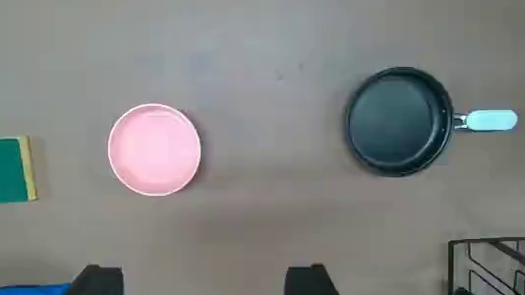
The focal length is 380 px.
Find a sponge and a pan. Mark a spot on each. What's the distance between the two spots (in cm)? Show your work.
Sponge: at (6, 169), depth: about 58.5 cm
Pan: at (399, 121), depth: about 58.9 cm
Gap across the image: about 61.5 cm
Depth gap = 58.9 - 58.5 = 0.4 cm
Straight-line distance = sqrt(gap across the image^2 + depth gap^2) = sqrt(61.5^2 + 0.4^2) = 61.5 cm
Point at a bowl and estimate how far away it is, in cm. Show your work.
Location: (153, 148)
Edge pixels: (107, 149), (201, 149)
Size in the image = 201 - 107 = 94 px
Physical size: about 13.5 cm
Depth = focal length * physical size / size in the image = 380 * 13.5 / 94 = 54.6 cm
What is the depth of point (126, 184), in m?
0.56
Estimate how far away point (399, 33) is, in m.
0.57
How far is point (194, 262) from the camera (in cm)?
62.8
